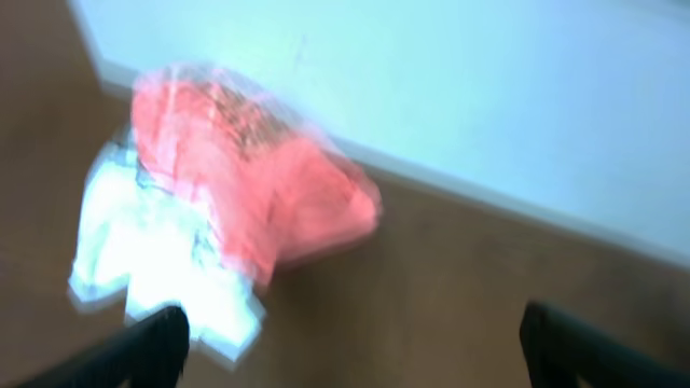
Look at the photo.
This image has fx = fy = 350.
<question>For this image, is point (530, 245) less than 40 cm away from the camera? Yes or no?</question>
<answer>No</answer>
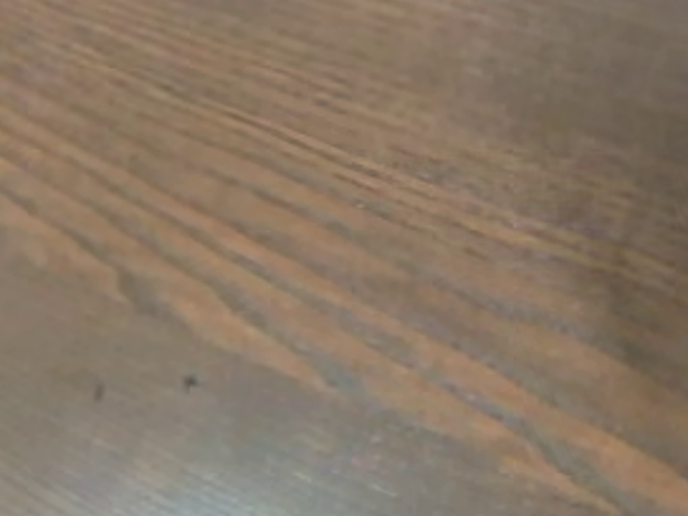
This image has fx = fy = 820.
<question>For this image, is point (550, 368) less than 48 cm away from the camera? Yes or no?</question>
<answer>Yes</answer>
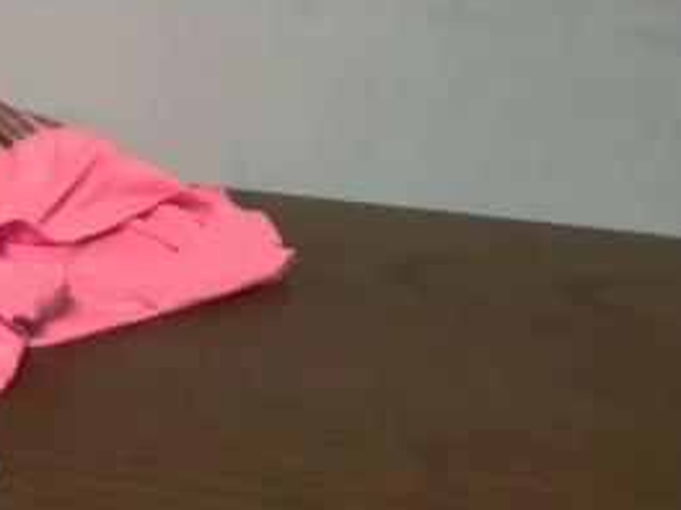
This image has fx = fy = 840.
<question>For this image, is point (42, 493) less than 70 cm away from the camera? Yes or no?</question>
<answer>Yes</answer>
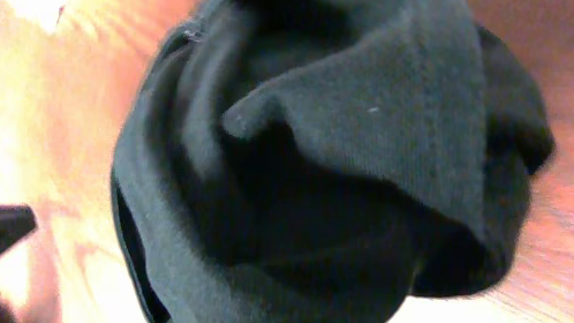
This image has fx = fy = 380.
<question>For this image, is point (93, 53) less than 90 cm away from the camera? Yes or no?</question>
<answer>Yes</answer>
